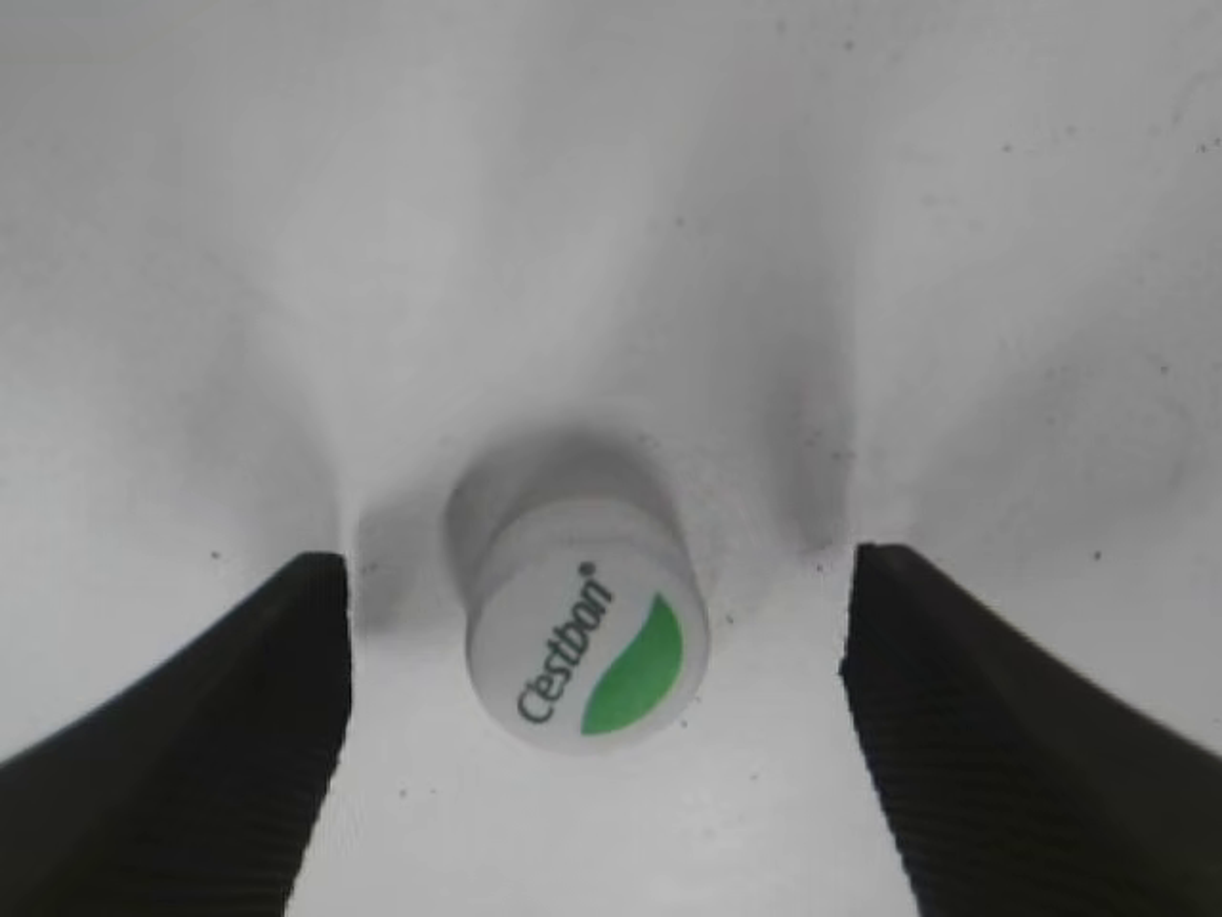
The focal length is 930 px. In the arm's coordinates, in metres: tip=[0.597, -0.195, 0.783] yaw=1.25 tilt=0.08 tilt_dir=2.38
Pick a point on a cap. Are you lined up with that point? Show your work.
Cap: at (577, 637)
Where the gripper would land: (606, 620)
Error right in the picture ≈ -0.004 m
Error up in the picture ≈ 0.002 m
Picture right, in the arm's axes = (cos(yaw), sin(yaw)) = (cos(1.25), sin(1.25)) = (0.315, 0.949)
Picture up, in the arm's axes = (-sin(yaw), cos(yaw)) = (-0.949, 0.315)
Move = error right * picture right + error up * picture up = -0.004 * (0.315, 0.949) + 0.002 * (-0.949, 0.315) = (-0.003, -0.003) m
Goal = tip + move = (0.597, -0.195) + (-0.003, -0.003) = (0.594, -0.198) m
Length of the move = sqrt((-0.003)^2 + (-0.003)^2) = 0.004 m
Lined up (within 0.02 m)? 0.004 < 0.02, so yes
